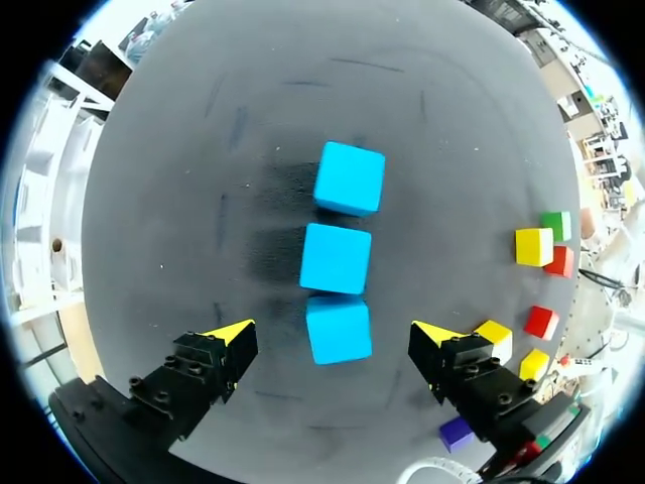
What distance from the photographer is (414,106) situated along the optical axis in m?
0.128

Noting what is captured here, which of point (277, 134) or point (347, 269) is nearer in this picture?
point (347, 269)

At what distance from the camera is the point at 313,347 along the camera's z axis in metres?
0.096

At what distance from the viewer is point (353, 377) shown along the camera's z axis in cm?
13.1

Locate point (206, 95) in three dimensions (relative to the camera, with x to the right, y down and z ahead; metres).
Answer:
(-0.102, -0.122, 0.116)

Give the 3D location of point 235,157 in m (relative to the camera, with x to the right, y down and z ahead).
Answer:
(-0.063, -0.058, 0.120)

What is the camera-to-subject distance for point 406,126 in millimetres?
128

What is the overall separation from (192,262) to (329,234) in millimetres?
96

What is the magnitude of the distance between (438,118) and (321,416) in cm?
25.5

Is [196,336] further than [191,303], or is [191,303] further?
[191,303]

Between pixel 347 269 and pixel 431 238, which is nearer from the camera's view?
pixel 347 269

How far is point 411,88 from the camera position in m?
0.127

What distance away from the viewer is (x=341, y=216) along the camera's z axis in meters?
0.126

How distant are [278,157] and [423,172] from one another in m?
0.097

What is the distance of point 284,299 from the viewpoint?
0.126 metres

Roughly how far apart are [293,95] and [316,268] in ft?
0.400

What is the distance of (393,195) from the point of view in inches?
5.05

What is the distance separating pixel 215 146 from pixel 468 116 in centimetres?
20.5

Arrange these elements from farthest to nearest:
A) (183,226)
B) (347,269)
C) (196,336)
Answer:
1. (183,226)
2. (347,269)
3. (196,336)

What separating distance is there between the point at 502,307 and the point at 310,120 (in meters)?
0.216

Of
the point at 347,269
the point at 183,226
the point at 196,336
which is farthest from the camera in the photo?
the point at 183,226

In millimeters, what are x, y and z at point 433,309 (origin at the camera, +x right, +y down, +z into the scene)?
(72, 44, 133)

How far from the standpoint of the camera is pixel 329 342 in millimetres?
97
